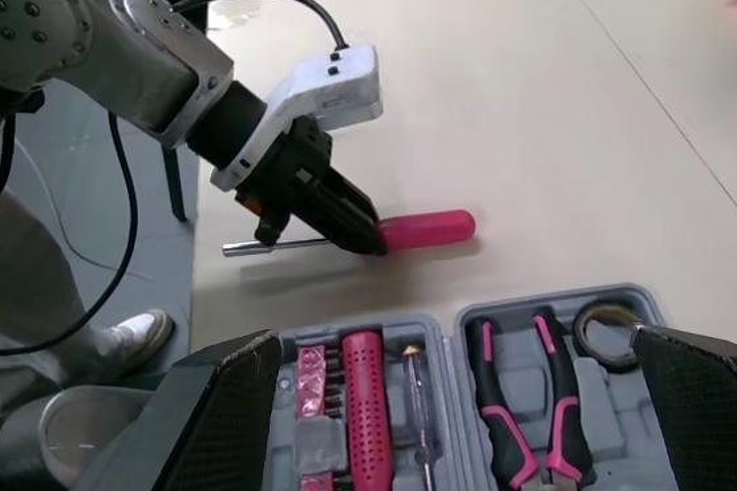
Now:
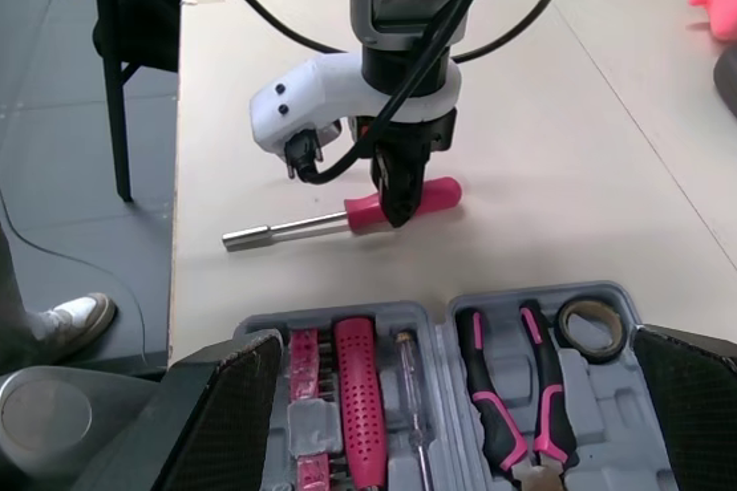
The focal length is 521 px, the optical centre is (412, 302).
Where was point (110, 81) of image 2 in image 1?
hidden
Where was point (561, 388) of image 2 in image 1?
[576, 400]
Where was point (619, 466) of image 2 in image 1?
[639, 484]
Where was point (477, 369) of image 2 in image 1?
[486, 382]
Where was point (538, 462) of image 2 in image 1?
[550, 480]
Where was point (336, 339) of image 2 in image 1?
[344, 354]
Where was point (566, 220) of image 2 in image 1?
[587, 220]
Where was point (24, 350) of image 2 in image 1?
[91, 366]
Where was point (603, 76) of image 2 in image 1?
[629, 64]
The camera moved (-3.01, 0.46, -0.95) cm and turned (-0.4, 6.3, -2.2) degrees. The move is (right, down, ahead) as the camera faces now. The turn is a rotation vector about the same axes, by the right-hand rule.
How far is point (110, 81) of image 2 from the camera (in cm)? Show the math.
Match in image 1: hidden, so can't triangulate
Depth by eye ≈ 100.6 cm
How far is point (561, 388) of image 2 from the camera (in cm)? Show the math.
Match in image 1: (576, 400)
Lens distortion: small
With the camera's turn undone = (576, 400) rotated by (0.4, -6.3, 2.2) degrees = (511, 399)
Disparity in x = 511 - 561 = -50 px
Pixels from centre = 511 - 412 = 99 px
Depth = (focal length · move right - pixels from centre · move ahead) / disparity = (521 · (-3.01) - 99 · (-0.95)) / (-50) = (-1568.21 - (-94.05)) / (-50) = -1474.16 / (-50) = 29.5 cm
